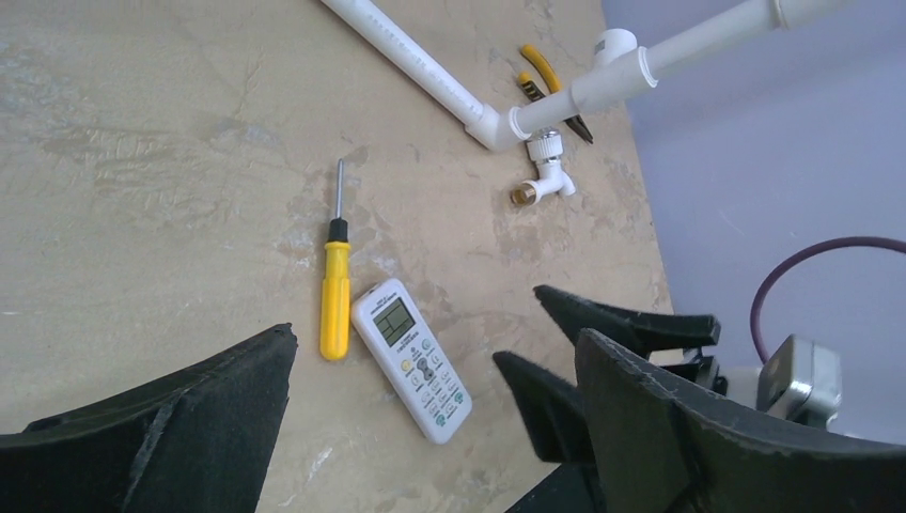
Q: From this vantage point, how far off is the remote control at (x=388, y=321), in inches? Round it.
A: 13 in
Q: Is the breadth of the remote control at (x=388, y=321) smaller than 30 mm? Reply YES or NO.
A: NO
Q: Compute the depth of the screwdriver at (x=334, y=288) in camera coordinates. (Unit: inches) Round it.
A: 13 in
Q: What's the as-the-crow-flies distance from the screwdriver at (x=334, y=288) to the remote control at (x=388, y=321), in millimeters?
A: 46 mm
